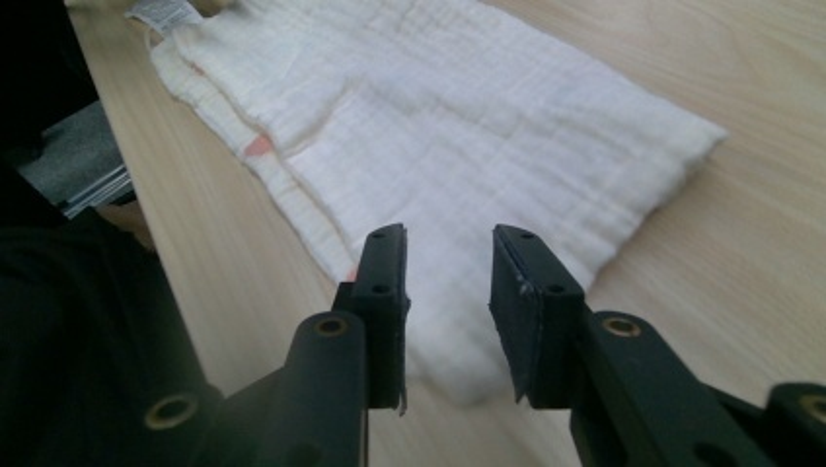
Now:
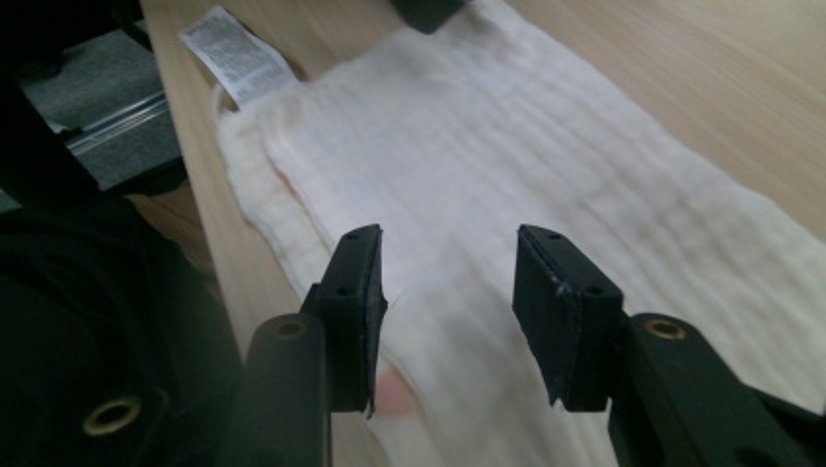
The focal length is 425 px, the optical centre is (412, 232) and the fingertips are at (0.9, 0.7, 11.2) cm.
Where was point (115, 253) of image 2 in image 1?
[80, 246]
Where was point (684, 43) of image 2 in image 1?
out of view
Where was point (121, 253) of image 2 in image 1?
[85, 245]
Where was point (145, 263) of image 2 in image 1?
[104, 248]
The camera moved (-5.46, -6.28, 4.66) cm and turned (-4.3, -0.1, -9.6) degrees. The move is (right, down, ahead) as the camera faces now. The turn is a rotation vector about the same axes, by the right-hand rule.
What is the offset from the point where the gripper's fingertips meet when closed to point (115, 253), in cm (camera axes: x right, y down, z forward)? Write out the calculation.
Same point in image 1: (80, 246)
Lens distortion: small
Without the rotation = (80, 246) rotated by (4.3, 0.1, 9.6) degrees = (84, 158)
Parallax in y = 158 − 253 = -95 px
Pixels from centre = 158 − 232 = -74 px
Depth = (focal length × move down − pixels from centre × move ahead) / parallax = (425 × (-6.28) − (-74) × 4.66) / (-95) = (-2669 − (-344.84)) / (-95) = -2324.16 / (-95) = 24.5 cm
Right of the camera = (x − centre x) × depth / focal length = (115 − 412) × 24.5 / 425 = -17.1 cm
Down from the camera = (y − centre y) × depth / focal length = (253 − 232) × 24.5 / 425 = 1.2 cm
From the fingertips = (right, down, depth) − fingertips = (-17.1, 1.2, 24.5) − (0.9, 0.7, 11.2) = (-18.0, 0.5, 13.3) cm
Between the fingers? no
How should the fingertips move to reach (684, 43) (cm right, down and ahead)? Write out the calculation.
Same point in image 1: out of view, so can't triangulate
Depth ≈ 17.7 cm
Right of the camera ≈ 11.5 cm
Down from the camera ≈ -8.0 cm
From the fingertips = (right, down, depth) − fingertips = (11.5, -8.0, 17.7) − (0.9, 0.7, 11.2) = (10.6, -8.7, 6.5) cm
Between the fingers? no
